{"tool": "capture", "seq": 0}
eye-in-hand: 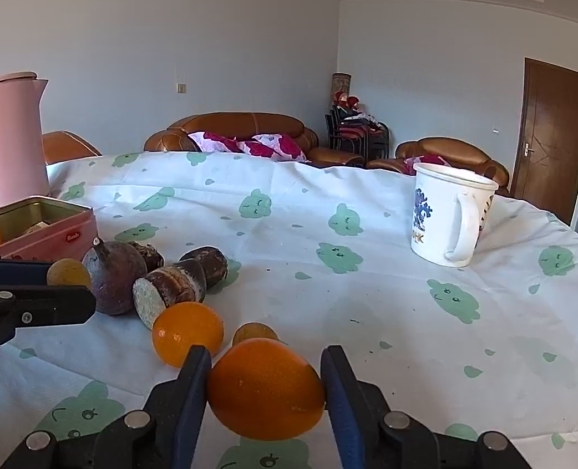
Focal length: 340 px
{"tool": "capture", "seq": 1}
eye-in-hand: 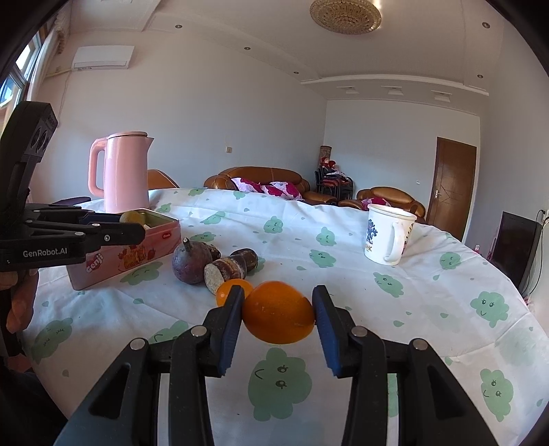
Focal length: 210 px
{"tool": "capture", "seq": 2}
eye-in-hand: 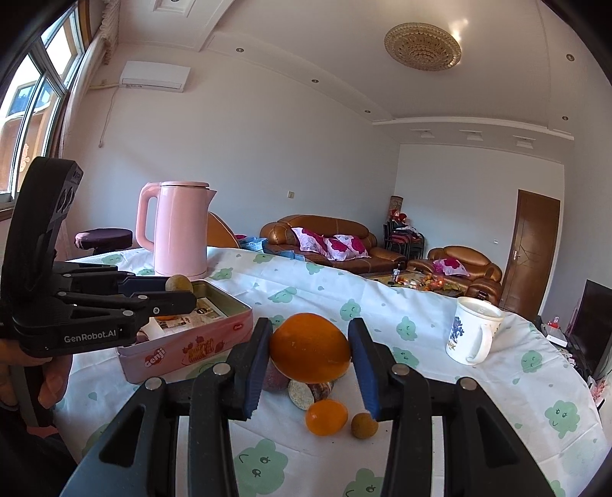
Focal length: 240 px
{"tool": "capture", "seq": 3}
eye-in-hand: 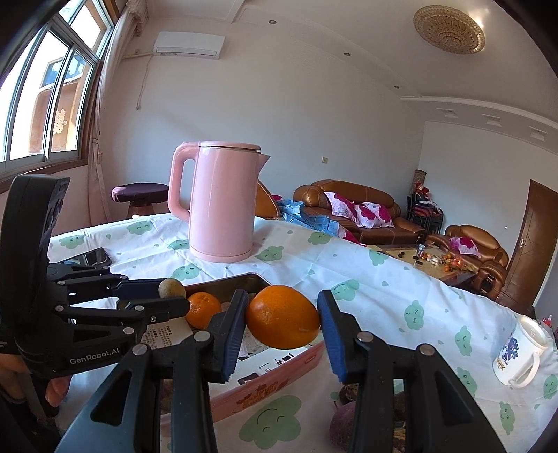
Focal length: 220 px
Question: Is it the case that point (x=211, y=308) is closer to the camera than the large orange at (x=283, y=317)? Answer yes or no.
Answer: No.

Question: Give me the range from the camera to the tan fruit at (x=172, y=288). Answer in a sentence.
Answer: I'd estimate 159 mm.

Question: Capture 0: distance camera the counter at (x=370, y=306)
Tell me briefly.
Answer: Somewhere near 249 mm.

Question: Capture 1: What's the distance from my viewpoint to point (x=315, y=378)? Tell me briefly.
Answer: Somewhere near 130 mm.

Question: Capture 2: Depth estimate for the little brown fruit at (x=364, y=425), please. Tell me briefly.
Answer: Looks like 174 mm.

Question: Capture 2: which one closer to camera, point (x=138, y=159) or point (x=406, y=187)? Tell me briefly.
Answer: Point (x=138, y=159), it seems.

